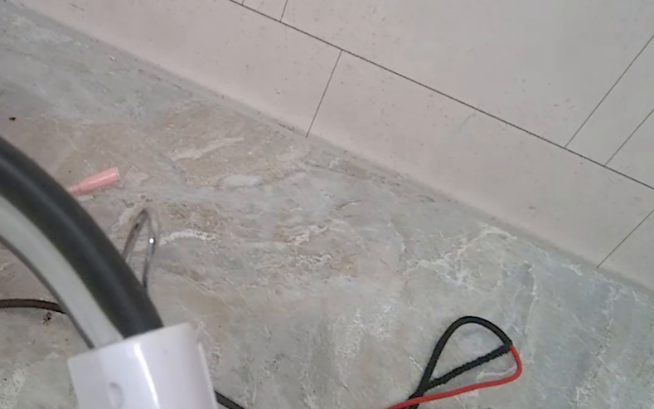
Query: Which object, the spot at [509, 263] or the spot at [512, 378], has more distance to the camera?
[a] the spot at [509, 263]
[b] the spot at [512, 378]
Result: a
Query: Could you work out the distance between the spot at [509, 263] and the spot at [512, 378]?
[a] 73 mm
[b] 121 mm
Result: b
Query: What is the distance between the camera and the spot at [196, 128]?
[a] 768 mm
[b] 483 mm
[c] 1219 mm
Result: b
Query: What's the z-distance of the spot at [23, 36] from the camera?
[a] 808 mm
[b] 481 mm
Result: b
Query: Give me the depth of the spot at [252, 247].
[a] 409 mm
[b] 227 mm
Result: a
